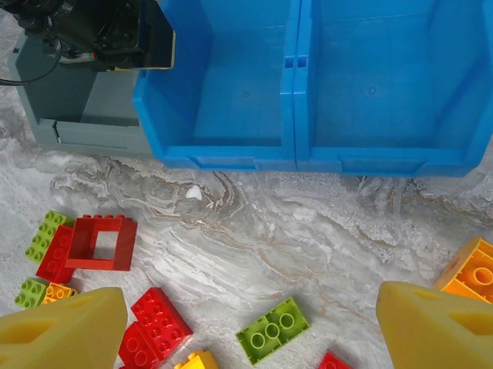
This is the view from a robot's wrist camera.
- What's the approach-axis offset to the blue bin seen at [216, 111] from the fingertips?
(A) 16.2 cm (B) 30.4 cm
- B
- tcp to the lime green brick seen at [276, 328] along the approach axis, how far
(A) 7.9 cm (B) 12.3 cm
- B
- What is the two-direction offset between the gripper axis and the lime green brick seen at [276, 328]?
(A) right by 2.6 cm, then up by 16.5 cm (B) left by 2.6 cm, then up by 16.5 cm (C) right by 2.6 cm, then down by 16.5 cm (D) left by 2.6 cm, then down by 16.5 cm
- C
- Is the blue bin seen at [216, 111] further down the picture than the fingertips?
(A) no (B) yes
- A
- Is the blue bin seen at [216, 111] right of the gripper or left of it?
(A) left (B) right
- A
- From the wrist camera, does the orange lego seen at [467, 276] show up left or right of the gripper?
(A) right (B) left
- A
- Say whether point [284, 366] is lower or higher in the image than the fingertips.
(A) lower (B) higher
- A
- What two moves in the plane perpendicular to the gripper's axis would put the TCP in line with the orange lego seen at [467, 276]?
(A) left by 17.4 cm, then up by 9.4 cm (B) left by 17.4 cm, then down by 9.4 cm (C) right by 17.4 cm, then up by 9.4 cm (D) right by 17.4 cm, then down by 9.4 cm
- D
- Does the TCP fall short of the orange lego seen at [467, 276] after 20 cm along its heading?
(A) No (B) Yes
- A
